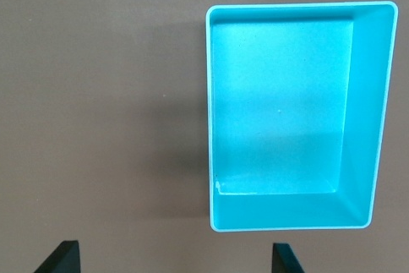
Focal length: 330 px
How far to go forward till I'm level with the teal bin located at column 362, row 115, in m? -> It's 0.329 m.
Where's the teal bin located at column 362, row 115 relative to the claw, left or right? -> The teal bin located at column 362, row 115? right.
